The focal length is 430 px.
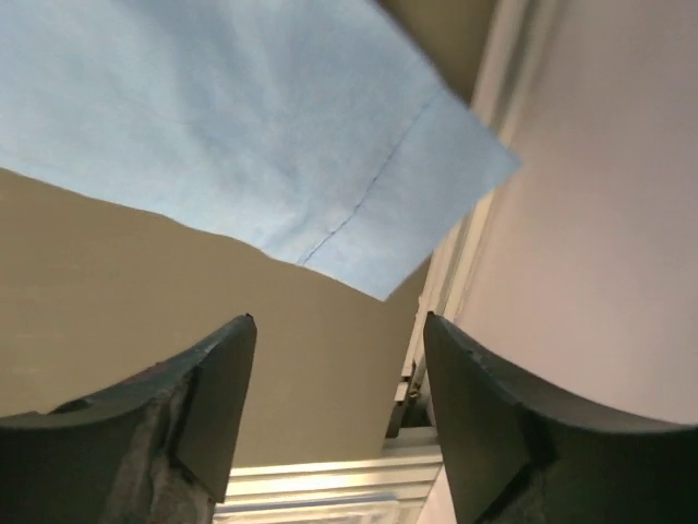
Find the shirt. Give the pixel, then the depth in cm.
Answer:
(218,108), 17.5 cm

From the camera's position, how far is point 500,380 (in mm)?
89

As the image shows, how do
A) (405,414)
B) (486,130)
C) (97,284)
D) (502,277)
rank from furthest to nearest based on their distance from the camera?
(405,414), (502,277), (97,284), (486,130)

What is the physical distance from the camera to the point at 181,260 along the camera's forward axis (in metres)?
0.223

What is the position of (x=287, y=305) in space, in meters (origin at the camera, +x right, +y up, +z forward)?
(-0.036, -0.023, 0.251)

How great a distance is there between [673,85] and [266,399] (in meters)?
0.274

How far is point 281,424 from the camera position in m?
0.315

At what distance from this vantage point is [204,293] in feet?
0.778

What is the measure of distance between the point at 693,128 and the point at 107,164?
0.729ft

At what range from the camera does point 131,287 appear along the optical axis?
228 millimetres

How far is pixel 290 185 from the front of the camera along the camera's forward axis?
19.9cm

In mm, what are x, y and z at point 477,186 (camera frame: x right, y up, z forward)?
(64, 39, 212)

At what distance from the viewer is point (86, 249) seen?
0.212 metres

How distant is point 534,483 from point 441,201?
166mm

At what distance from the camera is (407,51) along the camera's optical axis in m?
0.173

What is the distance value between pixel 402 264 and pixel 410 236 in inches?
0.79

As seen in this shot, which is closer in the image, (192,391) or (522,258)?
(192,391)

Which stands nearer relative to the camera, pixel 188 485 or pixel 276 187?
pixel 188 485
